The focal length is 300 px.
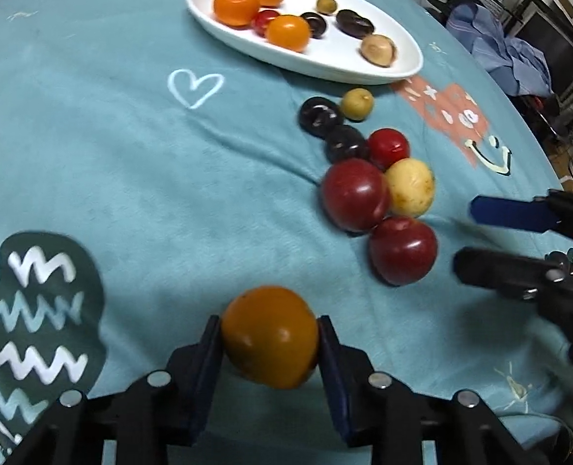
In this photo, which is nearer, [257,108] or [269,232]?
[269,232]

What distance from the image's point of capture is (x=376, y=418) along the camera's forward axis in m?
0.07

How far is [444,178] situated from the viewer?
0.23 meters

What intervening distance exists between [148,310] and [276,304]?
67 millimetres

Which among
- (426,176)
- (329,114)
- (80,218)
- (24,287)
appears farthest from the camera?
(329,114)

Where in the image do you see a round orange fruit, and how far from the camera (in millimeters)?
(271, 337), 98 millimeters

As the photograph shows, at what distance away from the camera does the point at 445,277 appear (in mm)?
184

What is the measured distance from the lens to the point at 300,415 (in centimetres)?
12.4

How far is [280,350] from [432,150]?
0.23 m

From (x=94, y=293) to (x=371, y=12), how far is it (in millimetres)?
430

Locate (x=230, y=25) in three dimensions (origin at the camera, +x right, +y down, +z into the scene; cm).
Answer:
(-5.1, -20.4, 24.3)

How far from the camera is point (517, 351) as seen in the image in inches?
6.88

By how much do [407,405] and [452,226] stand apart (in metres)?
0.18

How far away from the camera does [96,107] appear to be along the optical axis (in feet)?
0.55

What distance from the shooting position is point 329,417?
12.6 cm

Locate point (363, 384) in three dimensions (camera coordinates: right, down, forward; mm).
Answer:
(22, 42, 75)

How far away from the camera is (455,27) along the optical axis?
0.79 meters

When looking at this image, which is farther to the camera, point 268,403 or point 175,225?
point 175,225

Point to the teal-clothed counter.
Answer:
[121, 155]
